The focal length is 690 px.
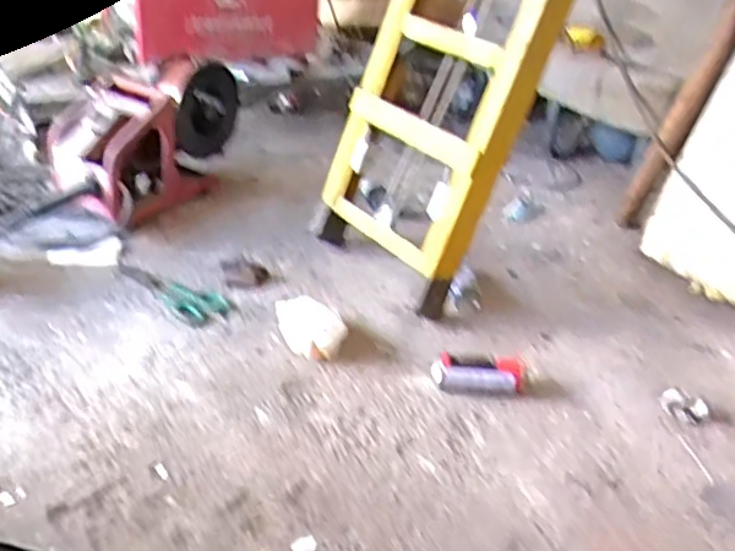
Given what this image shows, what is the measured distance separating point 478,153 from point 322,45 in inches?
62.68

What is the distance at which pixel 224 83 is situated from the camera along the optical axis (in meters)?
1.913

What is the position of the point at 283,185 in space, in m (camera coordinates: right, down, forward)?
(-0.253, -0.271, 2.075)

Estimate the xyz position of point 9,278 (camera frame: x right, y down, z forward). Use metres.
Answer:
(-0.775, 0.007, 1.489)

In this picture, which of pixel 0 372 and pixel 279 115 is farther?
pixel 279 115

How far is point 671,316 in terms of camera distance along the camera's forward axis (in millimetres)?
1617

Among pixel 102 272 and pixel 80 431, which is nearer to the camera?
pixel 80 431

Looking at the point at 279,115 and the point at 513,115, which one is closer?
the point at 513,115

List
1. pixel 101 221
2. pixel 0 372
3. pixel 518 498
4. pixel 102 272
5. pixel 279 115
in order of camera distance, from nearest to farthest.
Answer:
pixel 518 498, pixel 0 372, pixel 102 272, pixel 101 221, pixel 279 115

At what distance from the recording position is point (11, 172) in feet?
6.347

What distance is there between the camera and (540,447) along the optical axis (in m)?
1.193

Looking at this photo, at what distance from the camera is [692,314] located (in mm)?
1638

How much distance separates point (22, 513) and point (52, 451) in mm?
130

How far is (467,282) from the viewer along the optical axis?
1.551m

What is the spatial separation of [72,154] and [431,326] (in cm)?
94.8

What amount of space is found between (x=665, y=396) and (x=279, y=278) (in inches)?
33.86

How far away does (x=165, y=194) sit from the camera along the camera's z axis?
6.032 feet

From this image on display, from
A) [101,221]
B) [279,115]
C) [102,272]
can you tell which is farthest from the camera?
[279,115]

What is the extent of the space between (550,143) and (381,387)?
1484 mm

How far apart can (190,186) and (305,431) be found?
99.6 centimetres

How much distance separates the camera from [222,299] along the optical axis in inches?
59.70

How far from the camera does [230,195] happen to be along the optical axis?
197.4 cm

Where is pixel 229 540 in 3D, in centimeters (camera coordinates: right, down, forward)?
(-19.5, 37.6, 97.6)
